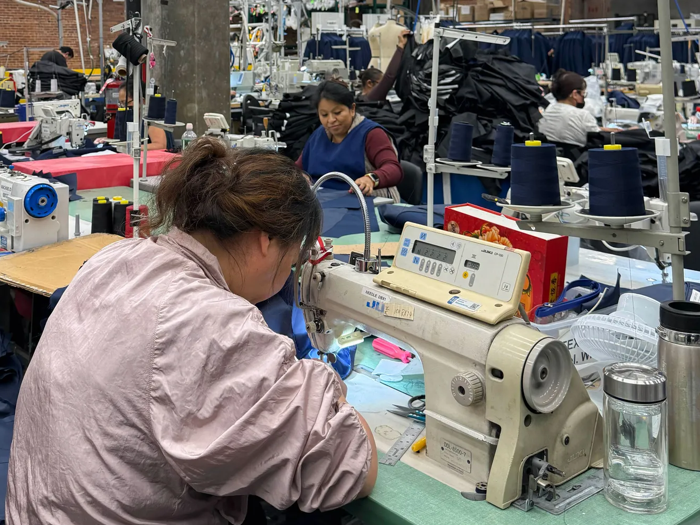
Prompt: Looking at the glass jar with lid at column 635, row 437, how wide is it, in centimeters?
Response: 8

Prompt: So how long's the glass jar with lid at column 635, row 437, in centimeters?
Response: 20

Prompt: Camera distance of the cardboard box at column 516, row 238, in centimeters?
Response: 213

